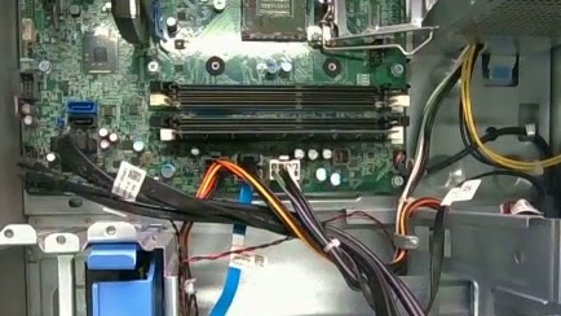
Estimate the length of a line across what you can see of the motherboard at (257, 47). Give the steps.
True span ≈ 24.4 cm
Edge pixels: (21, 44), (405, 50)
Span in the image = sqrt((405 - 21)^2 + (50 - 44)^2) = 384 px
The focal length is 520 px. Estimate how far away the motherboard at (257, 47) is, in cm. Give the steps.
Distance = focal length * true span / span in the image = 520 * 24.4 / 384 = 33.0 cm
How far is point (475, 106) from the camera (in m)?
0.351
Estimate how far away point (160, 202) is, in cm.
26.2
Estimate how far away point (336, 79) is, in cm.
33.2
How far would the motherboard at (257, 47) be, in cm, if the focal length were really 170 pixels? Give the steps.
Distance = focal length * true span / span in the image = 170 * 24.4 / 384 = 10.8 cm
